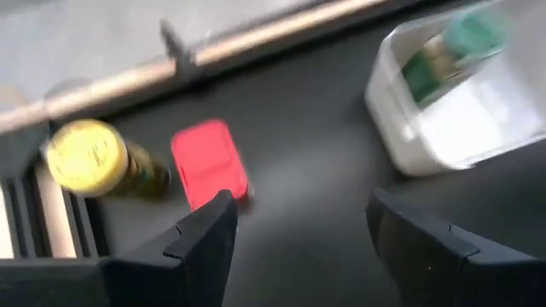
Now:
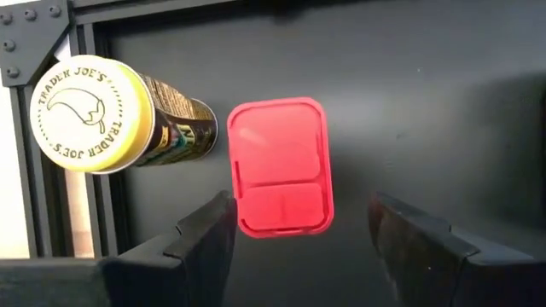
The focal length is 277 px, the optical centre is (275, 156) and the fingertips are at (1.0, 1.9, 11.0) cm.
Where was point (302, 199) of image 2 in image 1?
[224, 174]
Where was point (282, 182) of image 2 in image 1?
[210, 168]
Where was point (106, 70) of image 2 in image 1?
[95, 126]
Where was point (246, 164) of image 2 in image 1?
[186, 163]
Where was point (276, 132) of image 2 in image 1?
[200, 141]
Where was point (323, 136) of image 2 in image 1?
[228, 137]
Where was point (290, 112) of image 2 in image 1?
[206, 129]
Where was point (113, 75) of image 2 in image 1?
[100, 128]
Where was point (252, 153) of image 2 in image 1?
[188, 157]
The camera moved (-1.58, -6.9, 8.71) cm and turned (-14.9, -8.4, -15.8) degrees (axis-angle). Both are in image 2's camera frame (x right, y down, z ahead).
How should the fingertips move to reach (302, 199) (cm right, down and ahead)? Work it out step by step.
Same point in image 1: (224, 174)
Lens distortion: small
With the camera's turn undone = (224, 174) rotated by (14.9, 8.4, 15.8) degrees = (271, 93)
Shift in y = 93 − 199 = -106 px
Pixels from centre = 93 − 156 = -63 px
Depth = (focal length × move down − pixels from centre × move ahead) / shift = (277 × (-6.9) − (-63) × 8.71) / (-106) = (-1911.3 − (-548.73)) / (-106) = -1362.57 / (-106) = 12.9 cm
Right of the camera = (x − centre x) × depth / focal length = (302 − 275) × 12.9 / 277 = 1.3 cm
Down from the camera = (y − centre y) × depth / focal length = (199 − 156) × 12.9 / 277 = 2.0 cm
From the fingertips = (right, down, depth) − fingertips = (1.3, 2.0, 12.9) − (1.0, 1.9, 11.0) = (0.3, 0.1, 1.9) cm
Would closing now pinch that exact spot? no
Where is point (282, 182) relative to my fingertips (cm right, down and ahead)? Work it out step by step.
Same point in image 1: (210, 168)
Lens distortion: small
With the camera's turn undone = (210, 168) rotated by (14.9, 8.4, 15.8) degrees = (259, 83)
Shift in y = 83 − 182 = -99 px
Pixels from centre = 83 − 156 = -73 px
Depth = (focal length × move down − pixels from centre × move ahead) / shift = (277 × (-6.9) − (-73) × 8.71) / (-99) = (-1911.3 − (-635.83)) / (-99) = -1275.47 / (-99) = 12.9 cm
Right of the camera = (x − centre x) × depth / focal length = (282 − 275) × 12.9 / 277 = 0.3 cm
Down from the camera = (y − centre y) × depth / focal length = (182 − 156) × 12.9 / 277 = 1.2 cm
From the fingertips = (right, down, depth) − fingertips = (0.3, 1.2, 12.9) − (1.0, 1.9, 11.0) = (-0.7, -0.7, 1.9) cm
Would closing now pinch that exact spot? no
